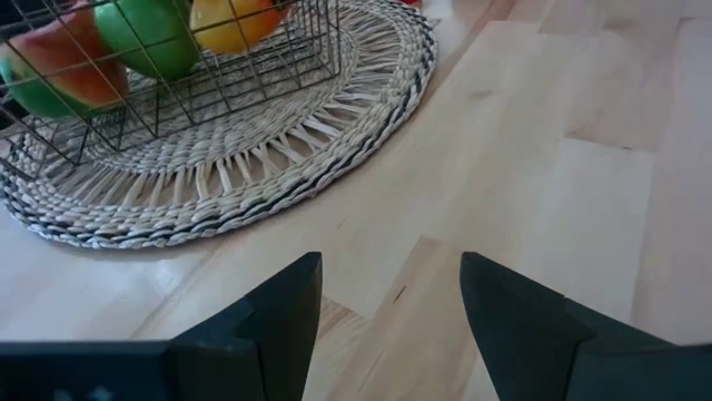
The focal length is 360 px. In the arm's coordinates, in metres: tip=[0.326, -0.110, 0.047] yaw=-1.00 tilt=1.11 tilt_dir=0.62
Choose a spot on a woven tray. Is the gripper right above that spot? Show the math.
Woven tray: pixel (169, 193)
Where the gripper would land: (397, 327)
Offset right in the picture ≈ -0.130 m
Offset up in the picture ≈ 0.093 m
Picture right, in the arm's axes = (cos(yaw), sin(yaw)) = (cos(-1.00), sin(-1.00)) = (0.540, -0.841)
Picture up, in the arm's axes = (-sin(yaw), cos(yaw)) = (0.841, 0.540)
Move = offset right × picture right + offset up × picture up = -0.130 × (0.540, -0.841) + 0.093 × (0.841, 0.540) = (0.008, 0.160) m
Target = tip + move = (0.326, -0.110) + (0.008, 0.160) = (0.334, 0.050) m
Distance to move = √(0.008² + 0.160²) = 0.160 m
Lined up (within 0.02 m)? 0.160 ≥ 0.02, so no
